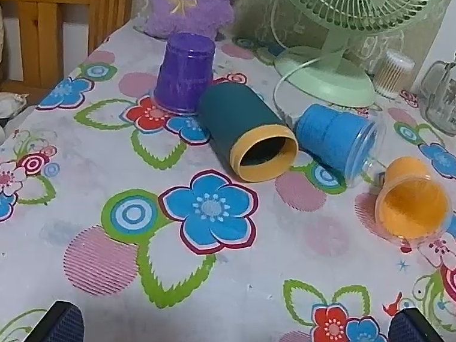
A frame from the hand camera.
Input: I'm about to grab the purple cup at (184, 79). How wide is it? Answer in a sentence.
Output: The breadth of the purple cup at (184, 79) is about 5.8 cm.
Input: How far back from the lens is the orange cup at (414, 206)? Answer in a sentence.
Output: From the lens, the orange cup at (414, 206) is about 35.4 cm away.
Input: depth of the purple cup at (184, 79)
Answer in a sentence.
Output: The camera sees the purple cup at (184, 79) at a depth of 38.1 cm.
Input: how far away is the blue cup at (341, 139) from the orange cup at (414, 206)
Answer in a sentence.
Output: The straight-line distance between the orange cup at (414, 206) and the blue cup at (341, 139) is 10.6 cm.
